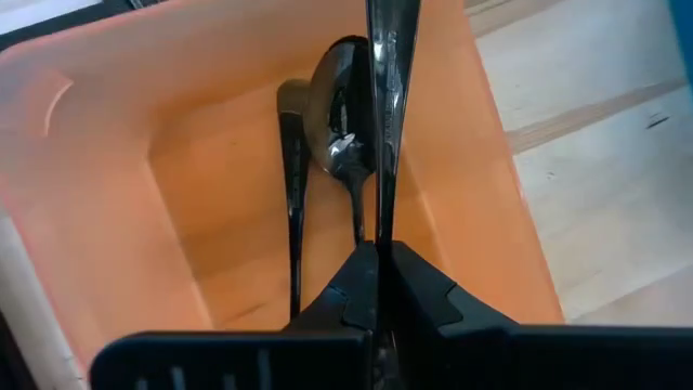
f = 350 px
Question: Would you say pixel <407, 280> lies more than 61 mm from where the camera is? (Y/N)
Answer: Y

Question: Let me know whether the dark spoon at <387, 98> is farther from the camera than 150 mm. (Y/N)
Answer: N

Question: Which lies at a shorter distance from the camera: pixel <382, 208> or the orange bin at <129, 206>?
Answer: Pixel <382, 208> sits closer.

